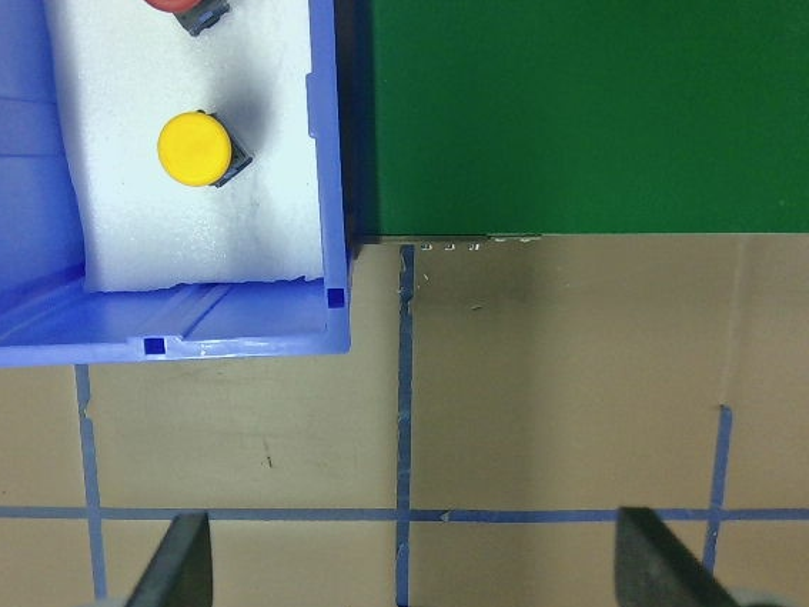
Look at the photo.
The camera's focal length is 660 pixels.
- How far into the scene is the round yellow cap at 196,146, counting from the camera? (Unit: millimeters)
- 346 mm.
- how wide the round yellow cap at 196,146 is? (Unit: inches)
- About 1.5 in across.
